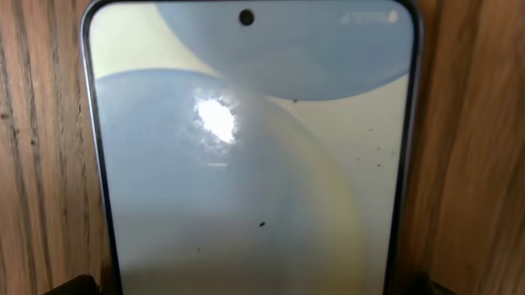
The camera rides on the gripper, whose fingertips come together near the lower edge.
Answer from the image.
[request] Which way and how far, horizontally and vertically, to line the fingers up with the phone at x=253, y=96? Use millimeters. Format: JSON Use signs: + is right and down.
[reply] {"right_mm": 0, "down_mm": -57}
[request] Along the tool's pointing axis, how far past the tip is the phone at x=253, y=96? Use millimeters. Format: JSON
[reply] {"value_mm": 5}
